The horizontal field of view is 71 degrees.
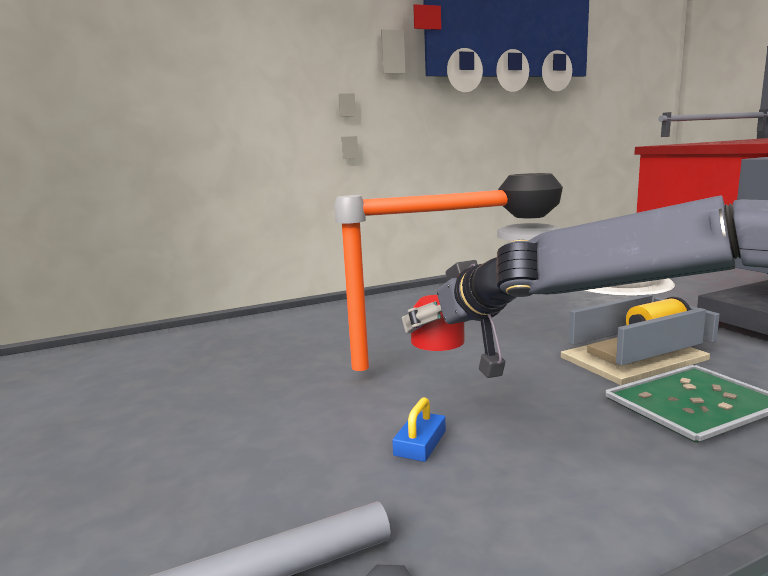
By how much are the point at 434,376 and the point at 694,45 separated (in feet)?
18.287

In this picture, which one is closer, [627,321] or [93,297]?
[627,321]

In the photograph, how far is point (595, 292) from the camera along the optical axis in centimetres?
159.2

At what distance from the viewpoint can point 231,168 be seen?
3.791 meters

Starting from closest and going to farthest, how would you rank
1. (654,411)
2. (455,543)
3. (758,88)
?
(455,543) < (654,411) < (758,88)

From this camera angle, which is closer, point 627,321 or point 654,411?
point 654,411

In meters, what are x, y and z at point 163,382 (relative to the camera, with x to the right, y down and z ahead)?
(-0.453, 0.194, 1.114)

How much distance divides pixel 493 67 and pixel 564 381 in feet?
12.507

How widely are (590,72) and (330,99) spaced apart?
8.160ft

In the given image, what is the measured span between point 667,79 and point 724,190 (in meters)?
3.526

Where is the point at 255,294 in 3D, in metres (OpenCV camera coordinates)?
(-0.960, 0.049, 4.050)

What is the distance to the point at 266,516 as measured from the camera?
2.255 feet

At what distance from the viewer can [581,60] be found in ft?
15.114

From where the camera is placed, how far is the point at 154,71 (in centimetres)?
347.4

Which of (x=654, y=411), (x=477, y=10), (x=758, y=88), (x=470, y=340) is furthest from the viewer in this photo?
(x=758, y=88)

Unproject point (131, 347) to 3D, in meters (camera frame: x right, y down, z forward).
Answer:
(-0.620, 0.146, 1.331)

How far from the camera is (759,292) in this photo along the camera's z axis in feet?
4.178

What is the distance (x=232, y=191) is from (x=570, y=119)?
3070mm

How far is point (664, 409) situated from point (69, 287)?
3.655m

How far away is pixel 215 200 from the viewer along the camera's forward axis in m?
3.793

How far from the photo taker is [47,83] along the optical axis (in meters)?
3.258

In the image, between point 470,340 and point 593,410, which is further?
point 470,340

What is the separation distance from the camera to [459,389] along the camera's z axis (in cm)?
101.3
